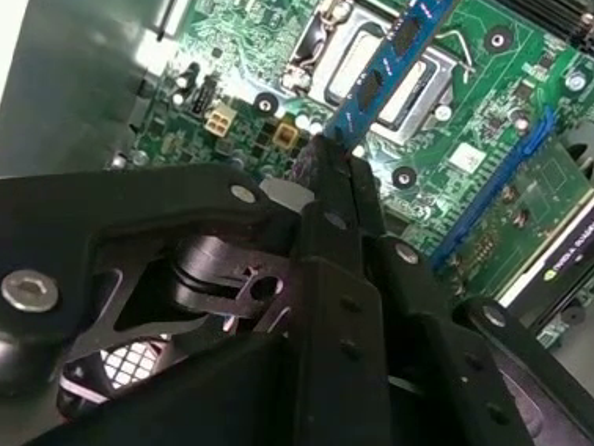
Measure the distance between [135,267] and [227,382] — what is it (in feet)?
0.099

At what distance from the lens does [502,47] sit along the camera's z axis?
0.265 metres

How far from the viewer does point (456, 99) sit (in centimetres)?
27.9

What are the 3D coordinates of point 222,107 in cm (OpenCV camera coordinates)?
(-3.5, -5.4, 29.3)

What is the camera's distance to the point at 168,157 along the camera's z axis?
0.311 meters

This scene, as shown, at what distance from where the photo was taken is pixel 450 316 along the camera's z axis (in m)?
0.116

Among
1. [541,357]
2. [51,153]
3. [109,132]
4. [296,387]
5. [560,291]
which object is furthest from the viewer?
[560,291]

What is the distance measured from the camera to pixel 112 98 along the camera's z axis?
258mm

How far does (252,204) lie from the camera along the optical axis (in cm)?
11.2

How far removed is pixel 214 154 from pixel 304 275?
21.5 centimetres

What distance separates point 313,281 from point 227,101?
0.685 feet

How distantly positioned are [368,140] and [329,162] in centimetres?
14.2

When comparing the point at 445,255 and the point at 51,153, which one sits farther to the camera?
the point at 445,255

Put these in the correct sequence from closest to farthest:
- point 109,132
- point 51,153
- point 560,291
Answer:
point 51,153
point 109,132
point 560,291

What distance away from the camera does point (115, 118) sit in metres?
0.281

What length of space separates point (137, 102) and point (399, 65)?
17.5cm

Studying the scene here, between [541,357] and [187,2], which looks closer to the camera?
[541,357]

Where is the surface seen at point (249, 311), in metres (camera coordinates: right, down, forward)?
(-0.009, 0.017, 0.118)

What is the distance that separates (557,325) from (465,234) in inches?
3.31

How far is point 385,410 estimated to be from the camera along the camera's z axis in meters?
0.077

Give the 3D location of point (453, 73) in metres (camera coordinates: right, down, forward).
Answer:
(0.068, -0.066, 0.273)

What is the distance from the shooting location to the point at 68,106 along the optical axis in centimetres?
20.5

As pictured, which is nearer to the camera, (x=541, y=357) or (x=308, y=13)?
(x=541, y=357)
